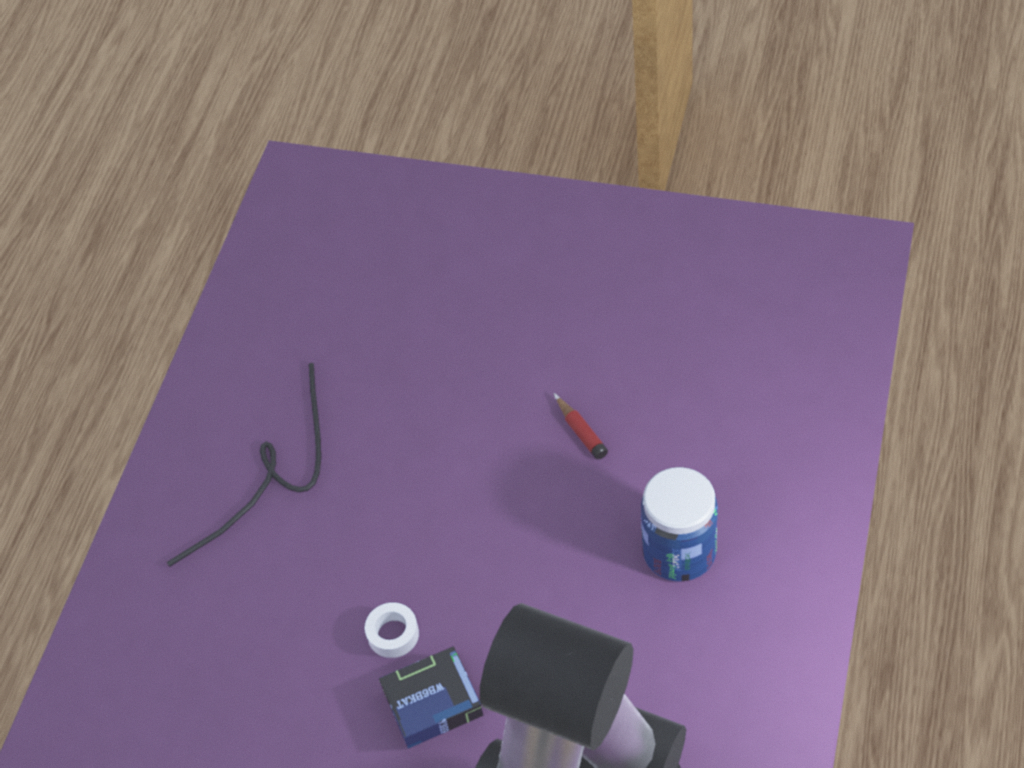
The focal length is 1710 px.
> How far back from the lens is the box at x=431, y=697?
Roughly 1.65 m from the viewpoint.
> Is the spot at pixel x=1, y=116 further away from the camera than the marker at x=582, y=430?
yes
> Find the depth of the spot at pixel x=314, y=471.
Close to 1.83 m.
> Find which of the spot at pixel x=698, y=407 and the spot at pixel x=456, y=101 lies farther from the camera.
The spot at pixel x=456, y=101 sits farther back.
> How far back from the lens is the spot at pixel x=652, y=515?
About 1.65 m from the camera.
